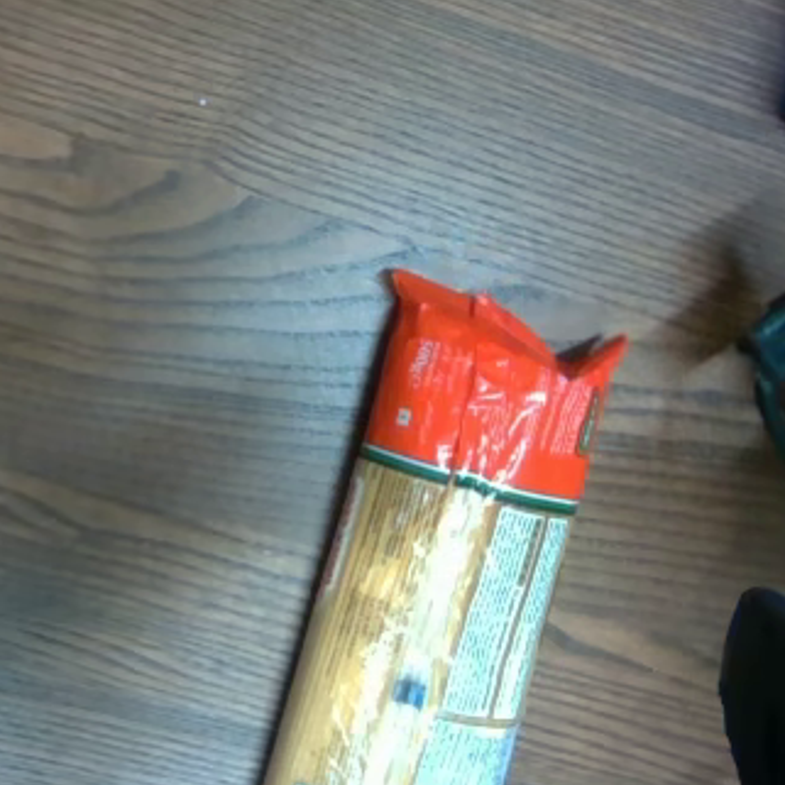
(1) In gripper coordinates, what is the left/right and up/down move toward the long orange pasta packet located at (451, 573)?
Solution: 0.055 meters to the right / 0.115 meters down
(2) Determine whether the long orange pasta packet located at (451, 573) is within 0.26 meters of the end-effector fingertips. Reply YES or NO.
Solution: YES
